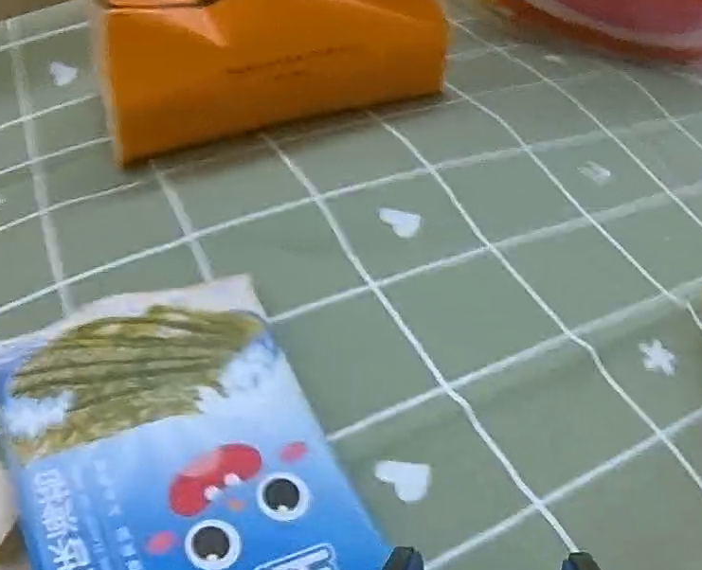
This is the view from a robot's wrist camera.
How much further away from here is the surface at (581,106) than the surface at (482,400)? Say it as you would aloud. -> Thirteen centimetres.
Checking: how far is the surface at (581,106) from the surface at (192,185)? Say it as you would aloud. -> Nineteen centimetres.
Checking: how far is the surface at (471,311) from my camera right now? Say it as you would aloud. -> Twenty-three centimetres.
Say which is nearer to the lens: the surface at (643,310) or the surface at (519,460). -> The surface at (519,460).
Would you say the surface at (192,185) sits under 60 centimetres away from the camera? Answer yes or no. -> Yes.
